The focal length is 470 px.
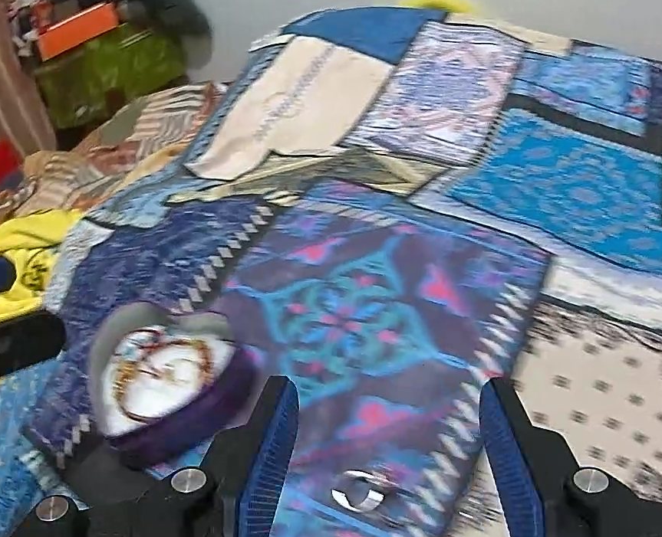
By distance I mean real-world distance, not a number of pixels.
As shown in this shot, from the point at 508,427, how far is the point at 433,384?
0.512 feet

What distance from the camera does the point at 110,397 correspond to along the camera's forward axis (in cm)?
24.1

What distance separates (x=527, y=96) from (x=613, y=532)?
1.998ft

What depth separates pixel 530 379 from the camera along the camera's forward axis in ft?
0.766

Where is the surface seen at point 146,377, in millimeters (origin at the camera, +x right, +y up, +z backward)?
(-107, -61, -253)

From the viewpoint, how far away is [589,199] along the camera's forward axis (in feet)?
1.446

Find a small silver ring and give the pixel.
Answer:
(360, 492)

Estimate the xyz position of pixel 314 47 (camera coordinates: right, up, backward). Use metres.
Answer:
(-0.030, 0.330, -0.657)

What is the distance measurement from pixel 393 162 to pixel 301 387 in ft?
0.930

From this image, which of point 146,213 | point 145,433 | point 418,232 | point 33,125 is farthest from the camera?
point 33,125

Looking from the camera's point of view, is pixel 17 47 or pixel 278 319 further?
pixel 17 47

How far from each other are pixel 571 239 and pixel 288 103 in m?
0.412

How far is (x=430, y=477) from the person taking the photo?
0.721 feet

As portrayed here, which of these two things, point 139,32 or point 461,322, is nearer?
point 461,322

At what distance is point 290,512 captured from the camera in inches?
8.45

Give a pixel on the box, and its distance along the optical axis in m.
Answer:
(167,388), 0.245 m

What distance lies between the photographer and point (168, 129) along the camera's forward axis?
1.011m

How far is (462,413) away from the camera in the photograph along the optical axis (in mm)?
233

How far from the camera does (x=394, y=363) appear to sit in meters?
0.256
